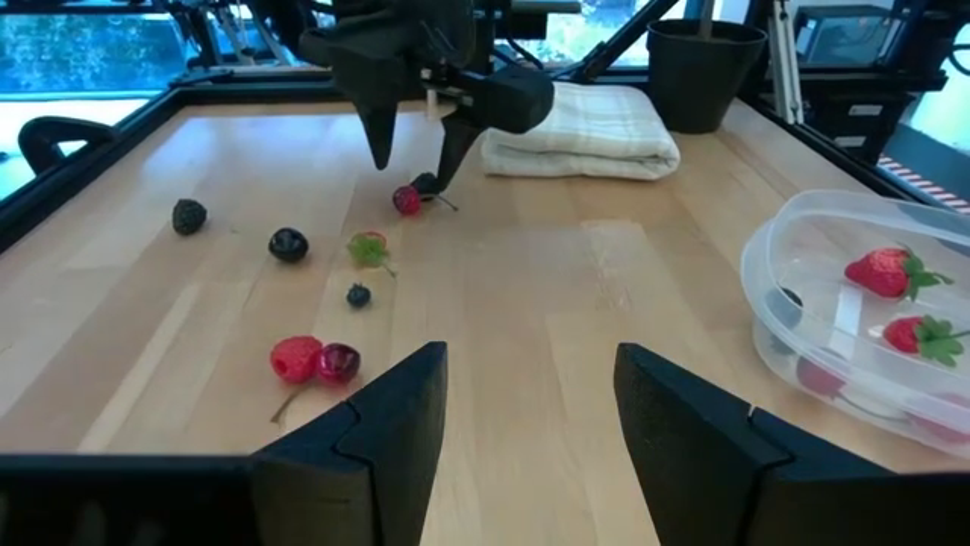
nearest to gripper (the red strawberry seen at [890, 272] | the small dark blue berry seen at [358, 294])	The small dark blue berry.
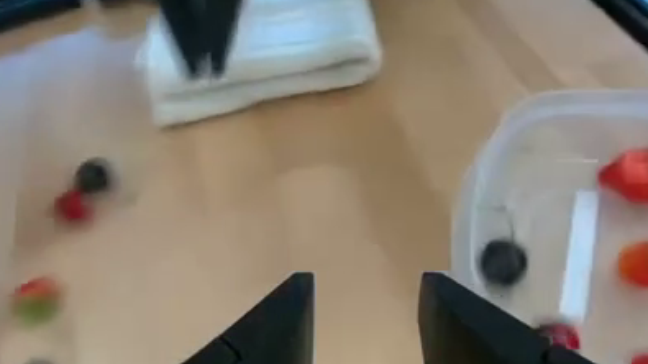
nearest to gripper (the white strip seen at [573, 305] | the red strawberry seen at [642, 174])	The white strip.
